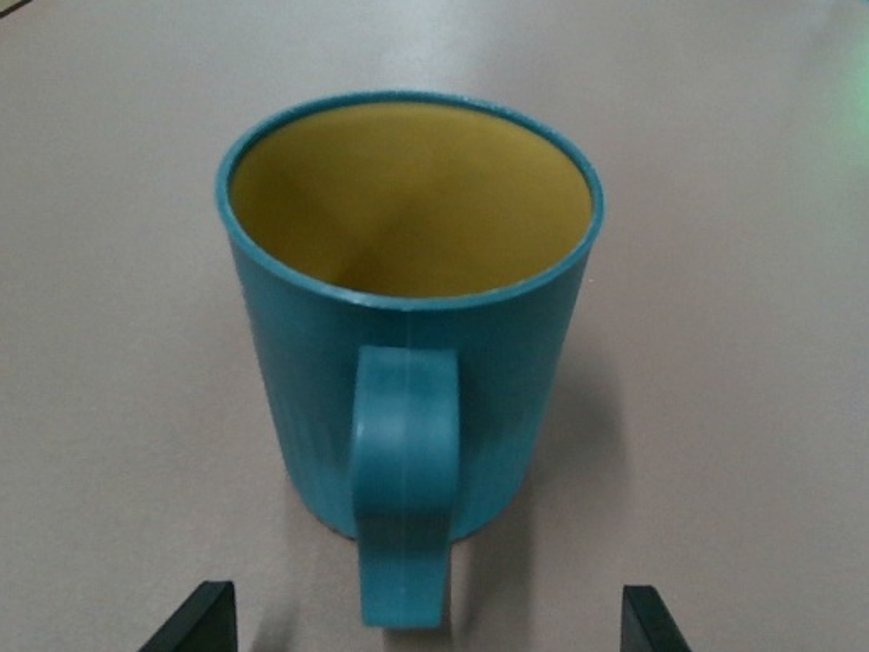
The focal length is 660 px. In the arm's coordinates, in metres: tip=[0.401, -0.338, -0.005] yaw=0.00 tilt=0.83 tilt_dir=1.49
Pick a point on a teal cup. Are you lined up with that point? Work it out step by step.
Teal cup: at (413, 231)
Where the gripper would land if lowered straight down: (432, 596)
Error right in the picture ~ -0.010 m
Error up in the picture ~ 0.083 m
Picture right, in the arm's axes = (cos(yaw), sin(yaw)) = (cos(0.00), sin(0.00)) = (1.000, 0.000)
Picture up, in the arm's axes = (-sin(yaw), cos(yaw)) = (0.000, 1.000)
Move = error right * picture right + error up * picture up = -0.010 * (1.000, 0.000) + 0.083 * (0.000, 1.000) = (-0.010, 0.083) m
Goal = tip + move = (0.401, -0.338) + (-0.010, 0.083) = (0.391, -0.255) m
Distance to move = sqrt((-0.010)**2 + 0.083**2) = 0.084 m
Lined up (within 0.02 m)? 0.084 >= 0.02, so no
